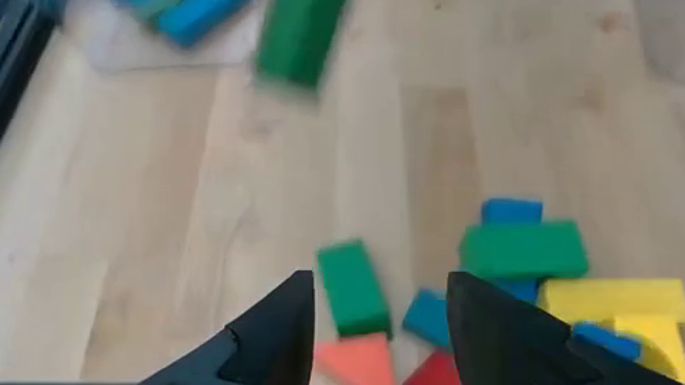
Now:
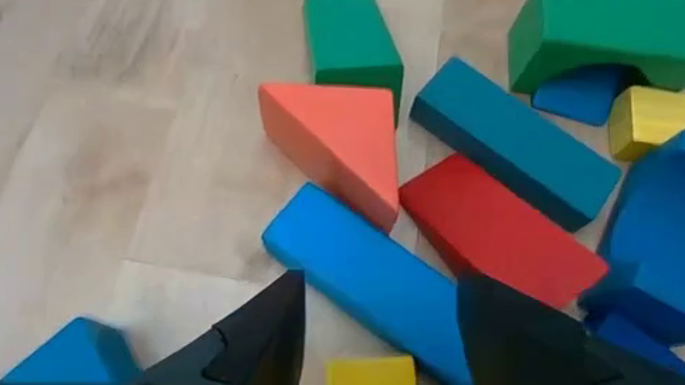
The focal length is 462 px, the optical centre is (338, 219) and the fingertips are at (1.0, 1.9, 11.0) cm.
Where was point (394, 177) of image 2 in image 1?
out of view
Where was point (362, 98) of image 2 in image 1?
[367, 344]
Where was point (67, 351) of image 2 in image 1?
out of view
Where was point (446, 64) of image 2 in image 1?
[417, 295]
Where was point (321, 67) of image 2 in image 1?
[339, 322]
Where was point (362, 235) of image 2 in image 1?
out of view
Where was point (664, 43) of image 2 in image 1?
[555, 260]
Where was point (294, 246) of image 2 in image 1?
out of view
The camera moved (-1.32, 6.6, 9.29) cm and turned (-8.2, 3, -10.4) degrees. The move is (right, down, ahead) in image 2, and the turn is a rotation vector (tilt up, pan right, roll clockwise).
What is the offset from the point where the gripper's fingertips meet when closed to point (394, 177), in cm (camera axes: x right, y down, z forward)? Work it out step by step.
Same point in image 1: out of view, so can't triangulate
Depth ≈ 13.2 cm
Right of the camera = (x − centre x) × depth / focal length = (394 − 338) × 13.2 / 462 = 1.6 cm
Down from the camera = (y − centre y) × depth / focal length = (177 − 219) × 13.2 / 462 = -1.2 cm
Offset = (right, down, depth) − fingertips = (1.6, -1.2, 13.2) − (1.0, 1.9, 11.0) = (0.6, -3.1, 2.2) cm
Between the fingers? no
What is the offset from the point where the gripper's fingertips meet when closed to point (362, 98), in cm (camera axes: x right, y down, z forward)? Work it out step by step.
Same point in image 1: (367, 344)
Lens distortion: small
Without the rotation = (367, 344) rotated by (8.2, -3, 10.4) degrees = (326, 276)
Parallax in y = 276 − 98 = 178 px
Pixels from centre = 276 − 219 = 57 px
Depth = (focal length × move down − pixels from centre × move ahead) / parallax = (462 × 6.6 − 57 × 9.29) / 178 = (3049.2 − 529.53) / 178 = 2519.67 / 178 = 14.2 cm
Right of the camera = (x − centre x) × depth / focal length = (362 − 338) × 14.2 / 462 = 0.7 cm
Down from the camera = (y − centre y) × depth / focal length = (98 − 219) × 14.2 / 462 = -3.7 cm
Offset = (right, down, depth) − fingertips = (0.7, -3.7, 14.2) − (1.0, 1.9, 11.0) = (-0.3, -5.6, 3.2) cm
Between the fingers? no
